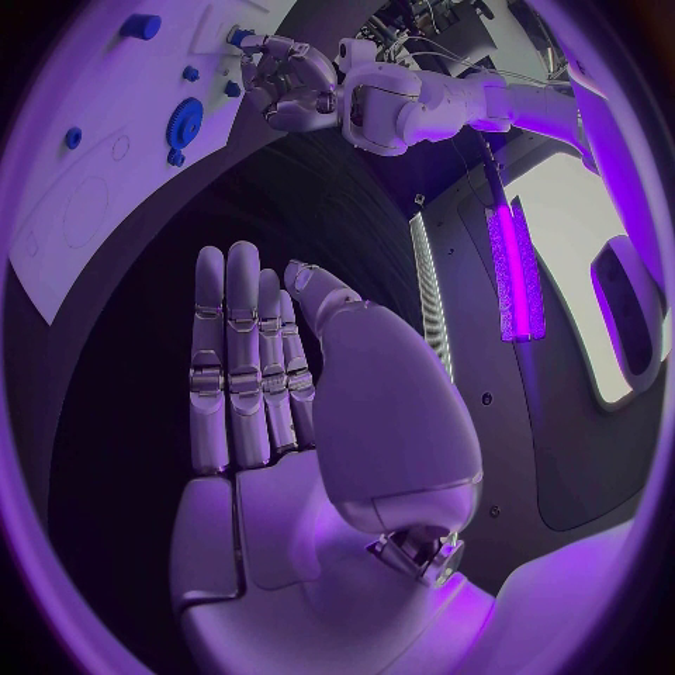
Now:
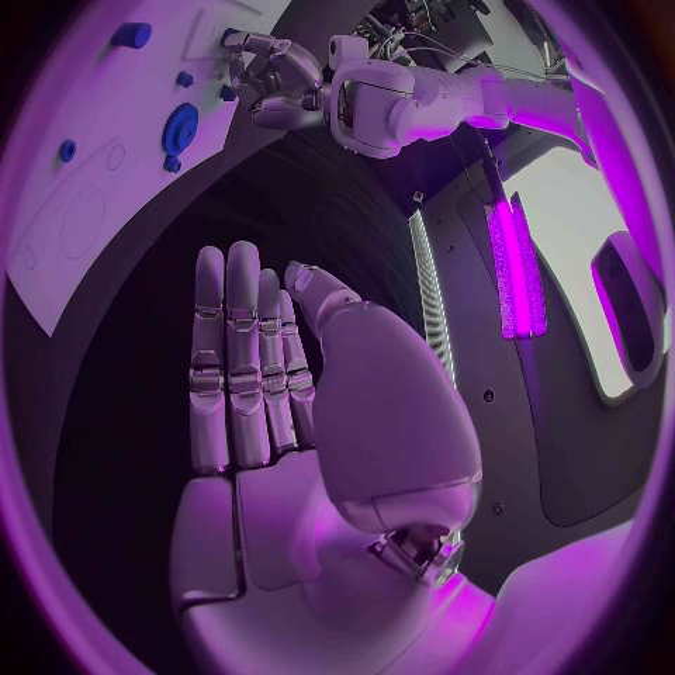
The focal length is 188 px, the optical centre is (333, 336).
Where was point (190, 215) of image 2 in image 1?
[192, 211]
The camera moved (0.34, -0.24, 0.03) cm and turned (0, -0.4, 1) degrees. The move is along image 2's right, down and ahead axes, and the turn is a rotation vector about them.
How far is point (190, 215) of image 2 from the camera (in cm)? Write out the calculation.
In image 1: (192, 211)
Lens distortion: too large to triangulate
Depth ≈ 28.9 cm
